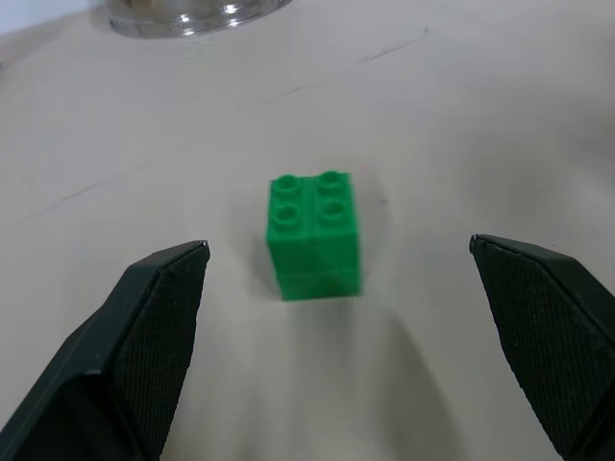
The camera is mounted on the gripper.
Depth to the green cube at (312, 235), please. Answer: about 12.6 cm
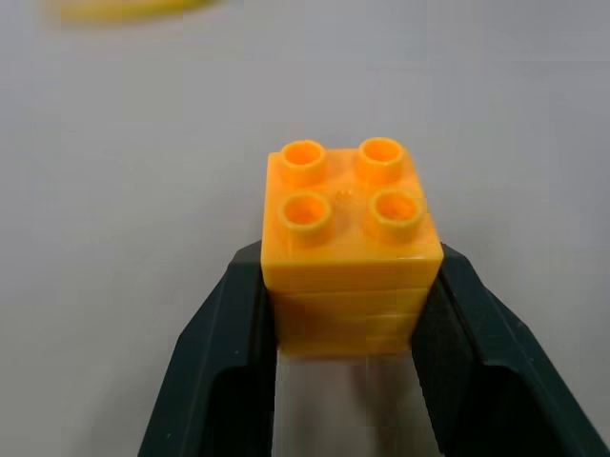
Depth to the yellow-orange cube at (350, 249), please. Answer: about 6.7 cm
